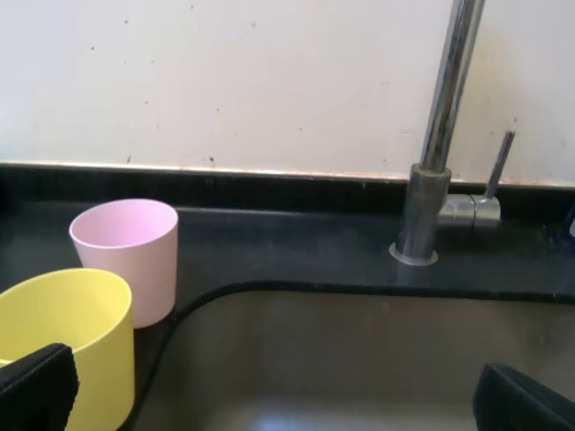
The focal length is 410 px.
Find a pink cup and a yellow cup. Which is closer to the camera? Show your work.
Pink cup: pixel (124, 231), depth: about 32.9 cm
Yellow cup: pixel (68, 308), depth: about 25.8 cm
Depths: 25.8 < 32.9
Closer to the camera: yellow cup
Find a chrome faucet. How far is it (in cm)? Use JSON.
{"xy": [435, 208], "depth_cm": 37.9}
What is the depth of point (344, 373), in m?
0.331
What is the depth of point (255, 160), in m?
0.481
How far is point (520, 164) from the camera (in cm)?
47.6
